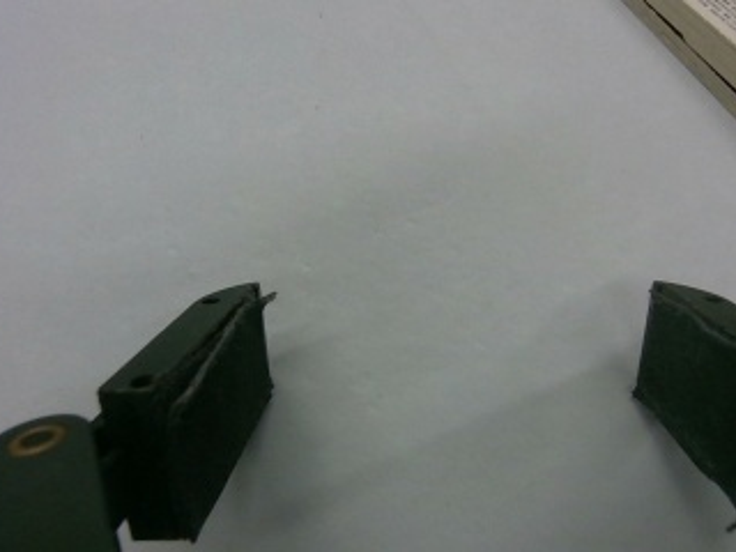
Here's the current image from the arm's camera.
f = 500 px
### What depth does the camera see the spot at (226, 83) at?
14.9 centimeters from the camera.

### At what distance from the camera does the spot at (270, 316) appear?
11.4 centimeters, roughly.

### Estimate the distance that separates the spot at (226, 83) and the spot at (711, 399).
My estimate is 14.2 centimeters.

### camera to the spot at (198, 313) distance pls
Its depth is about 8.1 centimeters.

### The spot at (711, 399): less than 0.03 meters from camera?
nope

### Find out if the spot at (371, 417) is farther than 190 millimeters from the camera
nope

